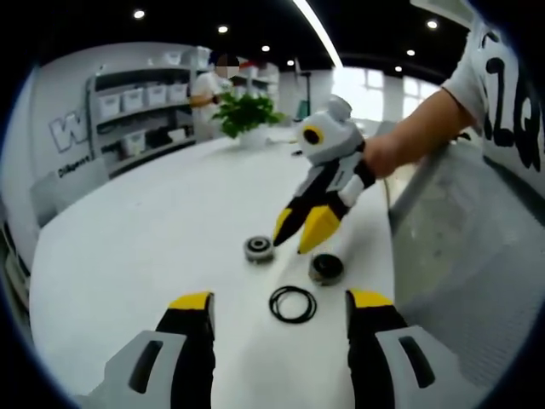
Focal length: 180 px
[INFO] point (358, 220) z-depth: 31 cm
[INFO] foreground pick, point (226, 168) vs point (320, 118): Point (320, 118)
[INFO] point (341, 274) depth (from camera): 20 cm
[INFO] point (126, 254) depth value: 23 cm
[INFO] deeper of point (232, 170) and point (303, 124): Point (232, 170)
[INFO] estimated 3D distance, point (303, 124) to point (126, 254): 36 cm
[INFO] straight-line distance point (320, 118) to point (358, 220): 20 cm
